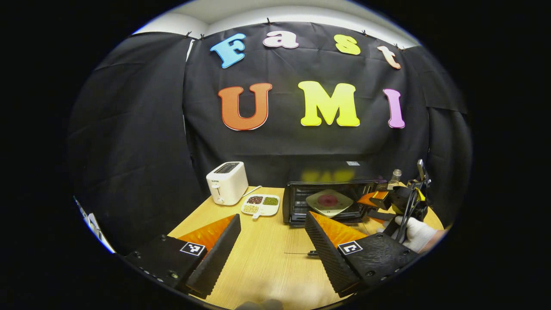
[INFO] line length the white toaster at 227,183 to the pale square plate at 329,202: 38.3 cm
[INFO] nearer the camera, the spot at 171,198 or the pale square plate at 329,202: The pale square plate at 329,202
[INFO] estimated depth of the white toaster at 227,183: 48.7 cm
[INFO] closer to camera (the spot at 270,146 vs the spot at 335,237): The spot at 335,237
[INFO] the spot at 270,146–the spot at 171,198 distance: 65.4 cm
